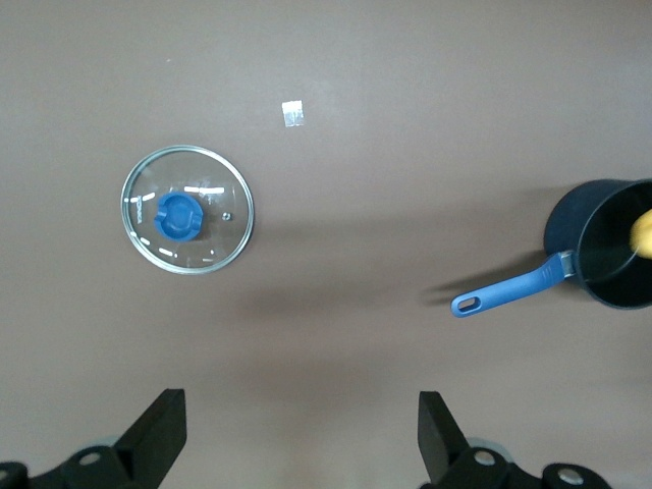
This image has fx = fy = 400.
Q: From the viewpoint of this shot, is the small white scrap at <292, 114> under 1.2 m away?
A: Yes.
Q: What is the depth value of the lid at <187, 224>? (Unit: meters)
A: About 0.479 m.
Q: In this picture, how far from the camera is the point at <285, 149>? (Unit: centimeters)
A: About 51.2 cm.
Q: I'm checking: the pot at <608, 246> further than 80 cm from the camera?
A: No.
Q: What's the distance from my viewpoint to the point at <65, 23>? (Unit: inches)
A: About 18.1 in.
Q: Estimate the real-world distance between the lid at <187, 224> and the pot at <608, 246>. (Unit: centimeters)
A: About 58.6 cm.
